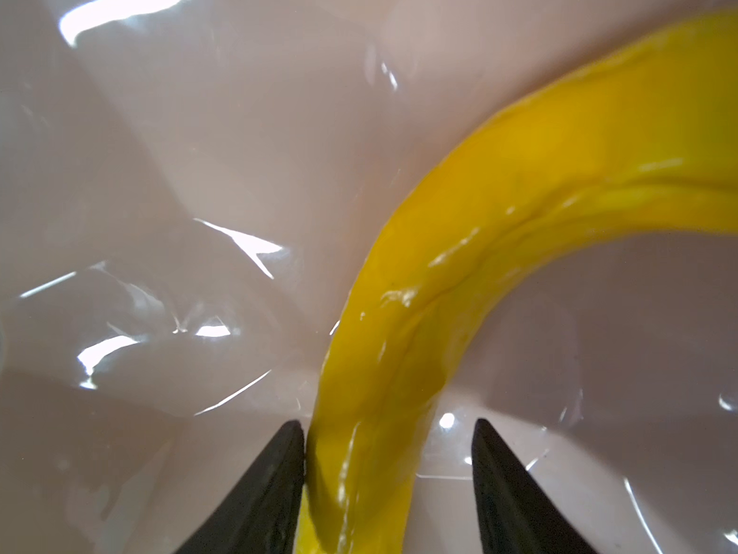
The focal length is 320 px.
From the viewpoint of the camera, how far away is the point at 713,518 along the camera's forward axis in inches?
3.27

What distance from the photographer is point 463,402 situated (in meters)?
0.103

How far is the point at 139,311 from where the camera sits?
9.5 cm

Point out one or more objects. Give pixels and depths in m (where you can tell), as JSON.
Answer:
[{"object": "pink plate", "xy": [188, 162], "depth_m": 0.072}, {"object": "yellow toy banana", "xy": [530, 187]}]

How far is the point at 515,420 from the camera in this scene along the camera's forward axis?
0.328ft

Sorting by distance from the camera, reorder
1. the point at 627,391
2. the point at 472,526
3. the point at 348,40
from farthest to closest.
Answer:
the point at 472,526 → the point at 627,391 → the point at 348,40

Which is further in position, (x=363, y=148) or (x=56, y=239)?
(x=56, y=239)

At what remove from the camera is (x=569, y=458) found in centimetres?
9.7

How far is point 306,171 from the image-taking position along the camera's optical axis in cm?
6.9

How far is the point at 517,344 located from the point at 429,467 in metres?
0.056

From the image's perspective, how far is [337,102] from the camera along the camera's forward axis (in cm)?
6.1

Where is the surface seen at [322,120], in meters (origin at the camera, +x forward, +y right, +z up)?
(0.063, -0.009, 0.029)

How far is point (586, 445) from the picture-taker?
0.307ft

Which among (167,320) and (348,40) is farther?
(167,320)

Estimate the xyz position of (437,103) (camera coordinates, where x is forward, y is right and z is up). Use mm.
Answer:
(58, 13, 31)

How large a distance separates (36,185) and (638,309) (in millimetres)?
150

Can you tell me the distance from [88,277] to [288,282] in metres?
0.055

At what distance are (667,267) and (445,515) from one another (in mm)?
106
